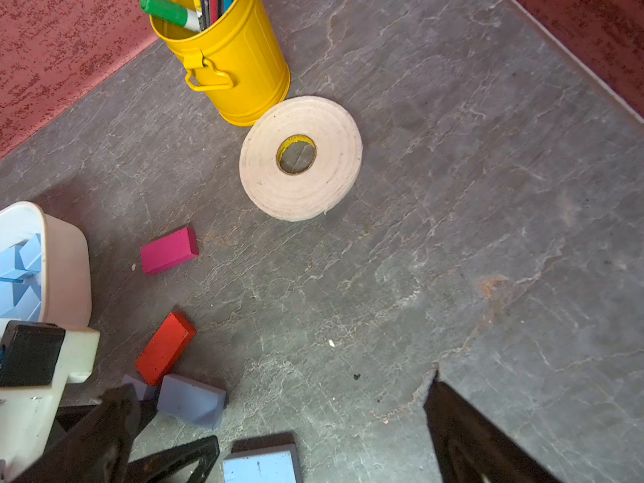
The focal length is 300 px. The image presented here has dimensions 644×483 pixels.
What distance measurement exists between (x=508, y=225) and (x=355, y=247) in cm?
11.7

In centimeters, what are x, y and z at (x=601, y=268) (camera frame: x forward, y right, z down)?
(24.0, 19.2, 1.7)

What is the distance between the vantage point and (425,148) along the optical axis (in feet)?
0.921

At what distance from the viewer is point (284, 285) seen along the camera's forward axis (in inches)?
10.83

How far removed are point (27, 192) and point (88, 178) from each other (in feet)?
0.390

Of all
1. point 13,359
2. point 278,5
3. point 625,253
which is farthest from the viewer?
point 278,5

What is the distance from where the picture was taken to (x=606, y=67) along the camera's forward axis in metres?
0.301

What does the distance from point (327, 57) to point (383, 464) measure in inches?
13.84

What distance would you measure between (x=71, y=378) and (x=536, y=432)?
30.4cm

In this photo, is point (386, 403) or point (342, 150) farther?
point (342, 150)

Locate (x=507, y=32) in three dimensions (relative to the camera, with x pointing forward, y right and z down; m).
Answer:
(0.289, 0.162, -0.174)

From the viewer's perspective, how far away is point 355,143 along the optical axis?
0.281 meters

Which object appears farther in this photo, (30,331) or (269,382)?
(269,382)

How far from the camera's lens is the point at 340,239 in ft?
0.905

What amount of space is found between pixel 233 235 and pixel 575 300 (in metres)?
0.277

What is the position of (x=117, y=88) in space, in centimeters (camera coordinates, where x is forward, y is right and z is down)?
(37.8, -29.0, -20.3)

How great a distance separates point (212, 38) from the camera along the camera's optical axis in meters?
0.217

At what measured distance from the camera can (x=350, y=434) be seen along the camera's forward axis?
0.240 metres

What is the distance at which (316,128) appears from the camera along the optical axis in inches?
11.52

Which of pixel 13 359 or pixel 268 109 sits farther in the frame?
pixel 268 109

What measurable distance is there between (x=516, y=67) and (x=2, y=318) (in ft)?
2.023

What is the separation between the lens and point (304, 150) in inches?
11.86

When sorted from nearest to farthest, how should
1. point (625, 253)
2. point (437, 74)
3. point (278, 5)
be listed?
1. point (625, 253)
2. point (437, 74)
3. point (278, 5)
